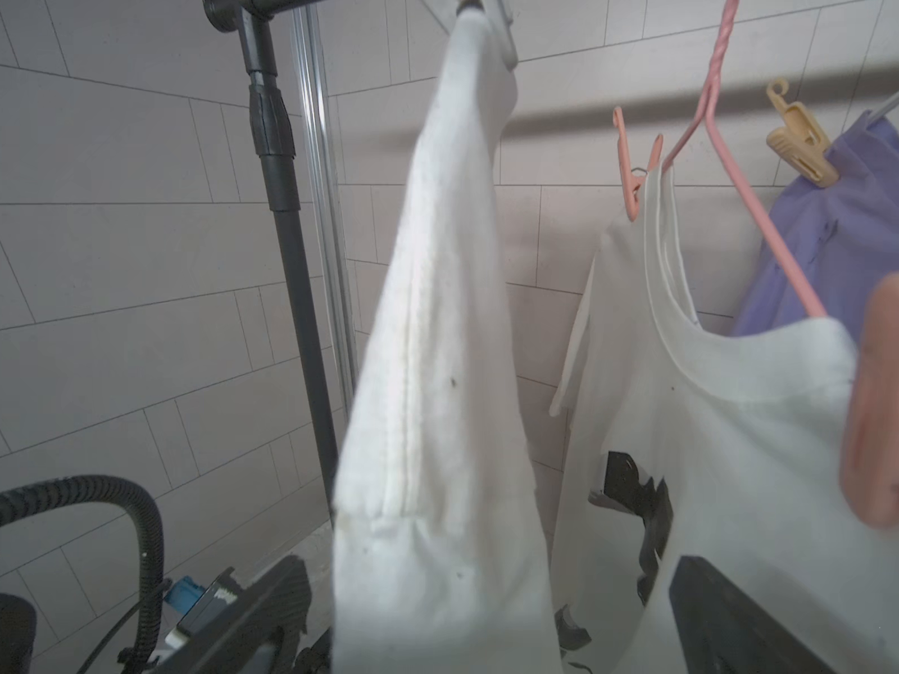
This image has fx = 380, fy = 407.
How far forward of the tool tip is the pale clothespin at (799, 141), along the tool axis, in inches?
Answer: 9.0
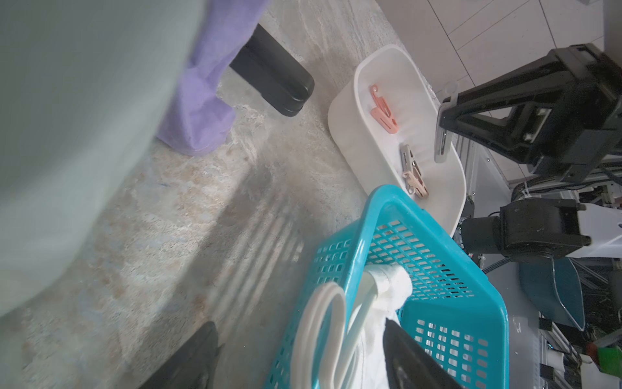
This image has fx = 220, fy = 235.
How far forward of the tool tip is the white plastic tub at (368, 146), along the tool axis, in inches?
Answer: 7.7
